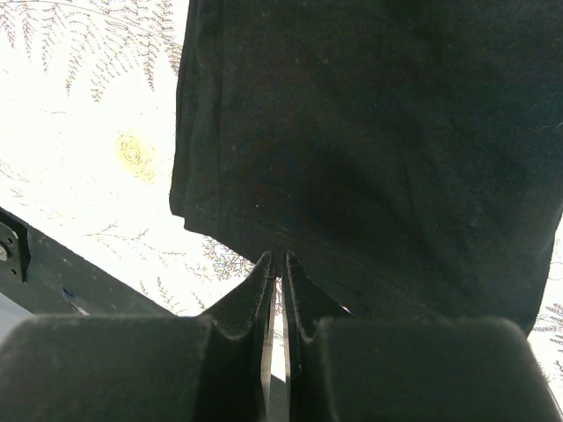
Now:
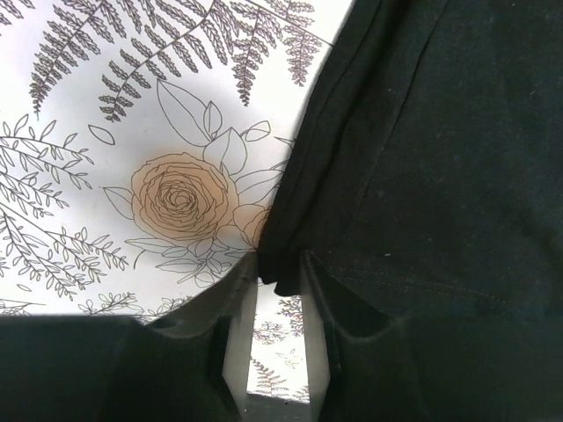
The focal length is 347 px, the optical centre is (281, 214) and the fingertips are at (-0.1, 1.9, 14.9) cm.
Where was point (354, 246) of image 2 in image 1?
[232, 196]
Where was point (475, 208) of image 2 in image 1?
[316, 167]
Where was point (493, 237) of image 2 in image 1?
[346, 200]
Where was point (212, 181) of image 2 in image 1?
[146, 143]
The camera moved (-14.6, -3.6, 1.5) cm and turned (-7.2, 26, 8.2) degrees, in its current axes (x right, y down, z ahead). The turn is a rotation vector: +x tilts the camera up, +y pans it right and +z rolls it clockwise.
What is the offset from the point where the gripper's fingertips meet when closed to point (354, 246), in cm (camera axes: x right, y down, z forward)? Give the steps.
Match in image 1: (232, 196)
Lens distortion: small
Corrected for the turn = (232, 196) rotated by (7.2, -26, -8.2) degrees = (38, 165)
Parallax in x = 38 - 354 = -316 px
Pixels from centre = 38 - 281 = -243 px
Depth = (focal length · move right - pixels from centre · move ahead) / parallax = (347 · (-14.6) - (-243) · 1.5) / (-316) = (-5066.2 - (-364.5)) / (-316) = -4701.7 / (-316) = 14.9 cm
Right of the camera = (x - centre x) · depth / focal length = (354 - 281) · 14.9 / 347 = 3.1 cm
Down from the camera = (y - centre y) · depth / focal length = (246 - 214) · 14.9 / 347 = 1.4 cm
Offset = (right, down, depth) - fingertips = (3.1, 1.4, 14.9) - (-0.1, 1.9, 14.9) = (3.2, -0.5, 0.0) cm
If I closed now, would that point be between the fingertips? maybe
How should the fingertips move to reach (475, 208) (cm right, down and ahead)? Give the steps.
Match in image 1: (316, 167)
Lens distortion: small
Corrected for the turn = (316, 167) rotated by (7.2, -26, -8.2) degrees = (141, 123)
Parallax in x = 141 - 475 = -334 px
Pixels from centre = 141 - 281 = -140 px
Depth = (focal length · move right - pixels from centre · move ahead) / parallax = (347 · (-14.6) - (-140) · 1.5) / (-334) = (-5066.2 - (-210)) / (-334) = -4856.2 / (-334) = 14.5 cm
Right of the camera = (x - centre x) · depth / focal length = (475 - 281) · 14.5 / 347 = 8.1 cm
Down from the camera = (y - centre y) · depth / focal length = (208 - 214) · 14.5 / 347 = -0.3 cm
Offset = (right, down, depth) - fingertips = (8.1, -0.3, 14.5) - (-0.1, 1.9, 14.9) = (8.2, -2.2, -0.4) cm
If I closed now, would that point be between the fingertips? no
